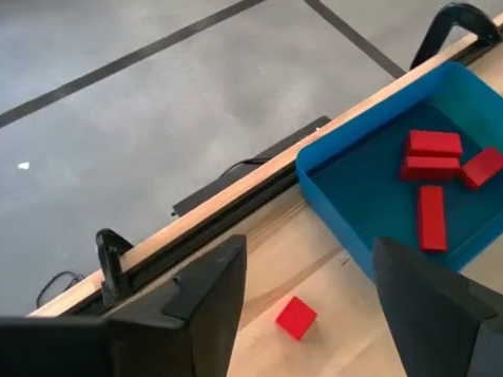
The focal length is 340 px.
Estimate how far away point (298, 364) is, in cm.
32.7
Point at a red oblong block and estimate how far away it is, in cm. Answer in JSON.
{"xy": [431, 194], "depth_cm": 39.0}
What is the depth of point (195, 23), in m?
1.79
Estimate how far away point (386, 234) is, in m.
0.39
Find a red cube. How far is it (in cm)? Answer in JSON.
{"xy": [297, 316], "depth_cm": 32.0}
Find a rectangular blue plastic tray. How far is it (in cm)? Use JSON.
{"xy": [356, 193], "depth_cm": 40.6}
